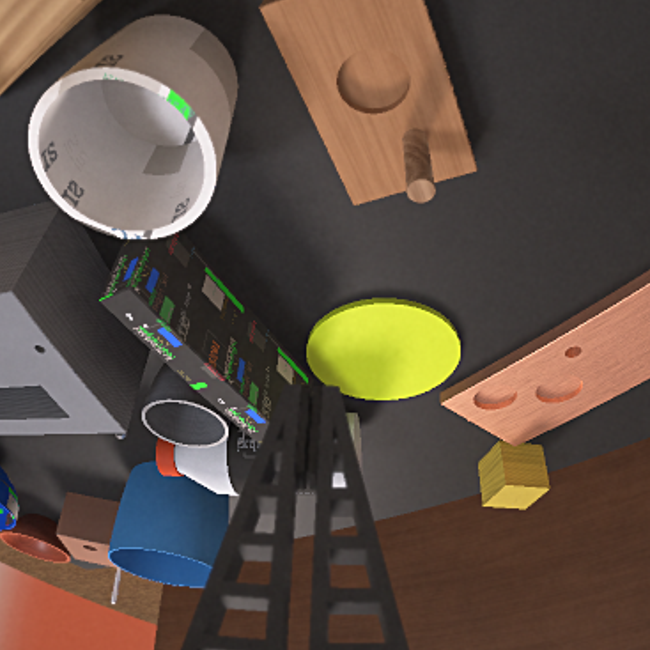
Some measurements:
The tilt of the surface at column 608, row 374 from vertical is 90 degrees.
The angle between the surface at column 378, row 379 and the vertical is 90 degrees.
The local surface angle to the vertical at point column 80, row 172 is 3 degrees.
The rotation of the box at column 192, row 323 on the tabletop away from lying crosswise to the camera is 61 degrees.
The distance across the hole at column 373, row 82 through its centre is 0.03 meters.
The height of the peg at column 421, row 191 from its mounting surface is 0.04 meters.
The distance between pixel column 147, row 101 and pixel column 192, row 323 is 0.10 meters.
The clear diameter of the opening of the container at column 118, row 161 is 0.06 meters.
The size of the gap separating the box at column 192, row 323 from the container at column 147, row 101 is 0.03 meters.
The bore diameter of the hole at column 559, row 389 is 0.03 meters.
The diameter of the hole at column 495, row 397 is 0.03 meters.
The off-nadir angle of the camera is 49 degrees.
